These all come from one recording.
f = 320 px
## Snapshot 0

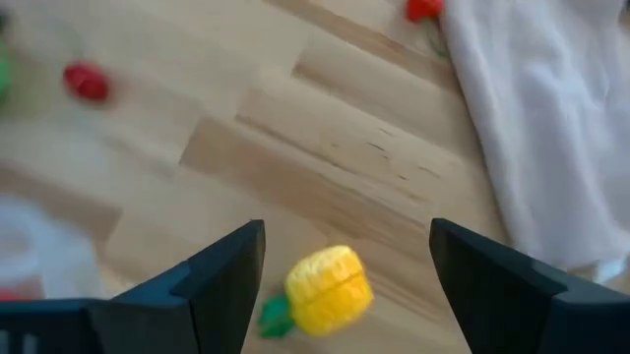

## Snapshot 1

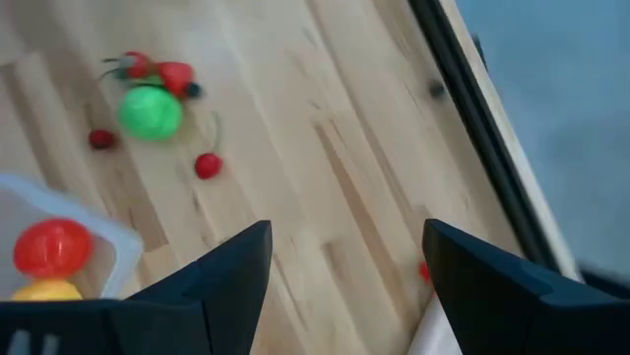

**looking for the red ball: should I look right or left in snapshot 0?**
left

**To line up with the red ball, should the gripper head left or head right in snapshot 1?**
left

